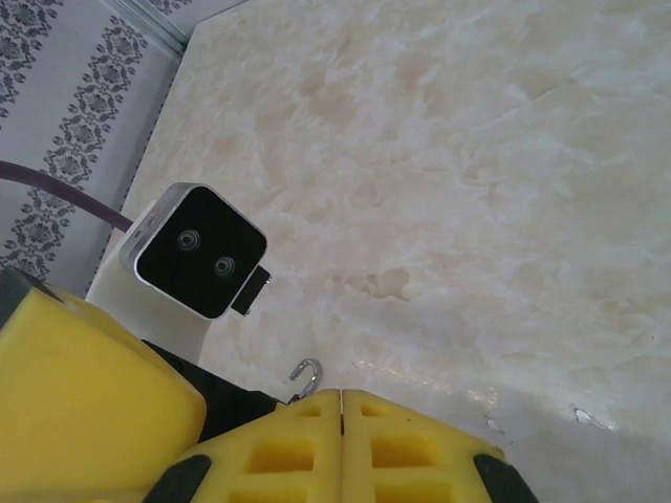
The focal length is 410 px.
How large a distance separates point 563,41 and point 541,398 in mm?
271

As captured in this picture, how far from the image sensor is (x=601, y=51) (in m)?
0.30

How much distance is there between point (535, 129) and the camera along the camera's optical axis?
31.1 cm

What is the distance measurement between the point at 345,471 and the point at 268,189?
1.402 feet

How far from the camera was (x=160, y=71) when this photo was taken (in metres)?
0.78

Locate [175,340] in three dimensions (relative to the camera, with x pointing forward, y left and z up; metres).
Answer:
(0.170, 0.066, -0.035)

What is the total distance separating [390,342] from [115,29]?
2.441ft

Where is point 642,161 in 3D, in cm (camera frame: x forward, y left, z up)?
(26.3, -19.7, 6.1)

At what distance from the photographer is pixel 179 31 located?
770 mm

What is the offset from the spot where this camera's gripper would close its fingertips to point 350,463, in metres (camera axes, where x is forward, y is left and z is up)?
(-0.031, -0.002, 0.004)

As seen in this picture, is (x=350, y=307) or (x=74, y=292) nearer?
(x=350, y=307)

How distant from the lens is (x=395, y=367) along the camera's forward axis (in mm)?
311

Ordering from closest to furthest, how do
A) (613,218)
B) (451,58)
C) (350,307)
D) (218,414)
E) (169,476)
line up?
(169,476), (218,414), (613,218), (350,307), (451,58)

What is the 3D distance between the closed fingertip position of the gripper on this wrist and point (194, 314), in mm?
102

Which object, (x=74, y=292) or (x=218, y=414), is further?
(x=74, y=292)

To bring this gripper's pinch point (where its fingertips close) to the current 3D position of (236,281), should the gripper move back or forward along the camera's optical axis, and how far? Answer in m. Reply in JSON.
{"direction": "forward", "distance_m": 0.078}

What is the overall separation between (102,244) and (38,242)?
96 millimetres

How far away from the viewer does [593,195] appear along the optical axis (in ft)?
0.89

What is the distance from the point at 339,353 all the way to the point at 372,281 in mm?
66

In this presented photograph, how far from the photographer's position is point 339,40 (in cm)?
48.5

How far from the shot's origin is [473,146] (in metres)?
0.34

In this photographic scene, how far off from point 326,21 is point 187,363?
494 millimetres

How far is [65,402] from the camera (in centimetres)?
6.2

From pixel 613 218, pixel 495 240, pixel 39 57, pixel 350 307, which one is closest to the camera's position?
pixel 613 218

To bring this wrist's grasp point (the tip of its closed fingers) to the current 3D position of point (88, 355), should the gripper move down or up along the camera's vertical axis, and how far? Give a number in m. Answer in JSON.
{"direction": "up", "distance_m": 0.019}

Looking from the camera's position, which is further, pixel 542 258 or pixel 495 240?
pixel 495 240

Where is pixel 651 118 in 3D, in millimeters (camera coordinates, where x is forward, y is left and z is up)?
(268, -207, 90)
